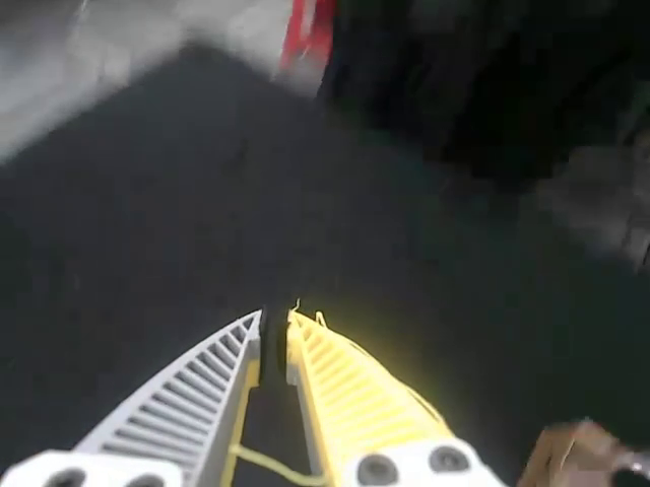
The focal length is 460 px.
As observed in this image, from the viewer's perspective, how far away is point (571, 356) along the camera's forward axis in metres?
0.389

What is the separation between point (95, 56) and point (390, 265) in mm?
1373

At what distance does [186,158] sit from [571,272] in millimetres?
377

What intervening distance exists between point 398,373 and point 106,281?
0.251 m

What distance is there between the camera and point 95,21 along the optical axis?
4.897 feet

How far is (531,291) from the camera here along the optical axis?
16.26 inches

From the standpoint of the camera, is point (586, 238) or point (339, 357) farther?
point (586, 238)

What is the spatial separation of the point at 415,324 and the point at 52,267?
1.009 ft

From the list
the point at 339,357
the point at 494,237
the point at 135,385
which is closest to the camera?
the point at 339,357

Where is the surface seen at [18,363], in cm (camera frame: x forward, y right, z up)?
(35.0, -22.2, -9.5)

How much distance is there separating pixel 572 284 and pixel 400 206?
169 mm

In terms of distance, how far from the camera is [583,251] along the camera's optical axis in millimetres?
437

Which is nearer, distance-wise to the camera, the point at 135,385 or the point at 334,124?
the point at 135,385

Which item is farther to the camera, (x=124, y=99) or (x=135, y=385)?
(x=124, y=99)

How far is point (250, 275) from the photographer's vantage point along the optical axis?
0.398 metres

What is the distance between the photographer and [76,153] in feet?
1.453

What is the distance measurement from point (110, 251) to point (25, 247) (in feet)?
0.229

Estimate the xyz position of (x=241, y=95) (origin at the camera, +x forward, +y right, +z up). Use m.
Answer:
(0.497, -0.077, 0.152)

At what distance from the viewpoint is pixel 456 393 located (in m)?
0.364

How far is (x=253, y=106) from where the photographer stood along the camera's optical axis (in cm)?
49.3

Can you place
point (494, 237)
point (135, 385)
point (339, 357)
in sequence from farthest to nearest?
point (494, 237)
point (135, 385)
point (339, 357)

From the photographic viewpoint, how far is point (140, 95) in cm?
48.3

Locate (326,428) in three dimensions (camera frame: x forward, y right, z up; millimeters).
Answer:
(88, 3, -36)
